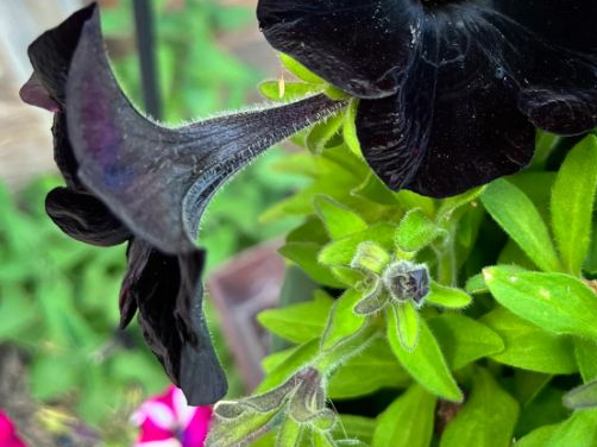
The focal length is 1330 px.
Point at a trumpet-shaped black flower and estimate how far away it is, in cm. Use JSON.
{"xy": [145, 187], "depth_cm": 22.7}
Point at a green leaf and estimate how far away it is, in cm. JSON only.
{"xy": [478, 446], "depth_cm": 26.7}
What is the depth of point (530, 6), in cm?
25.5
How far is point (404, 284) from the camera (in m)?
0.250
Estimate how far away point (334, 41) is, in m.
0.240
